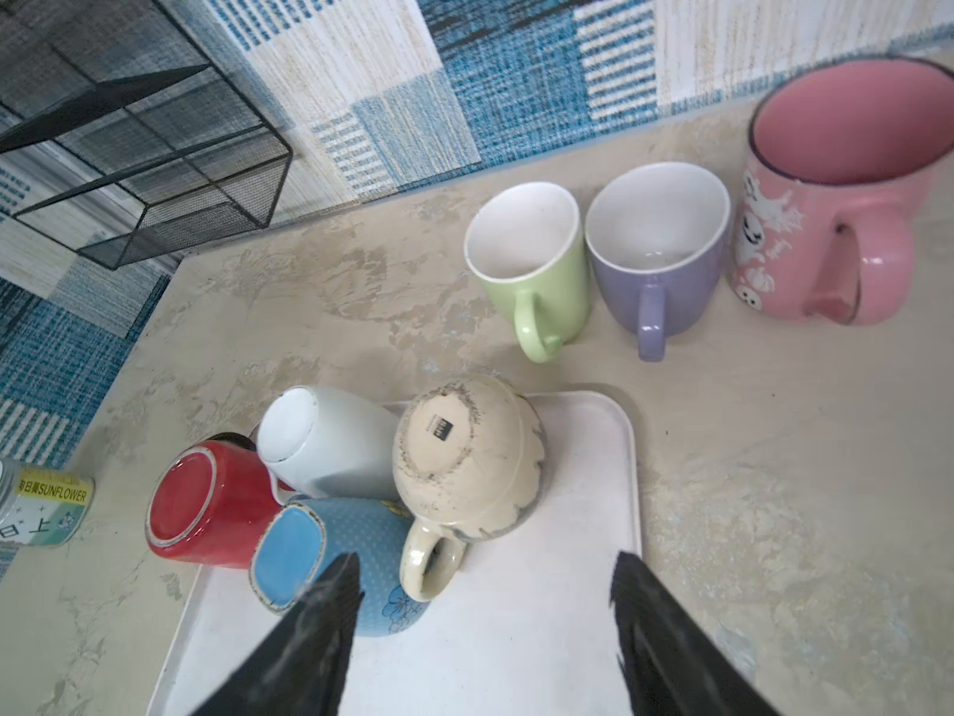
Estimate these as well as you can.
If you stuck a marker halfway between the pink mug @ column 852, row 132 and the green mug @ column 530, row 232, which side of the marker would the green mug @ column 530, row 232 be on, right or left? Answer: left
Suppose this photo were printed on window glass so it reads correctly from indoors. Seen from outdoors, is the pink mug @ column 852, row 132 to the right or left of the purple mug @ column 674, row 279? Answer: left
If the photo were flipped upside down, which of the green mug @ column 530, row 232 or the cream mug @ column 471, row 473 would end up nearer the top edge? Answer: the cream mug
